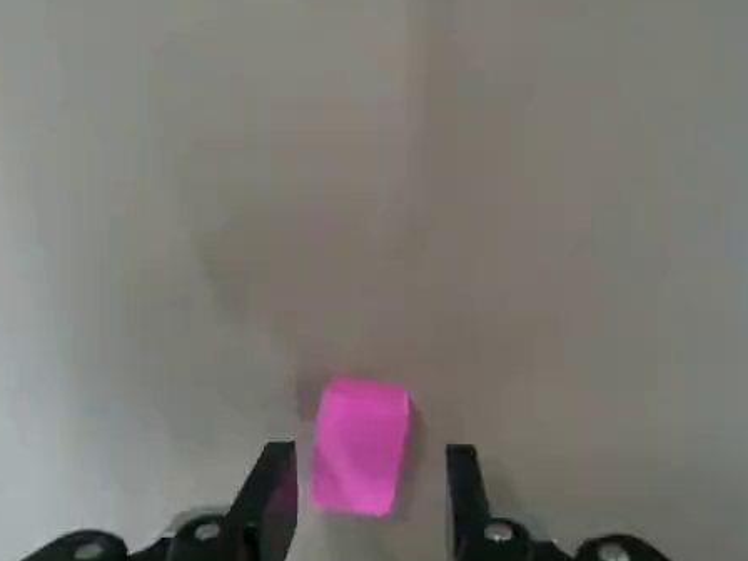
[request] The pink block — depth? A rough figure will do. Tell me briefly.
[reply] I'd say 17 cm.
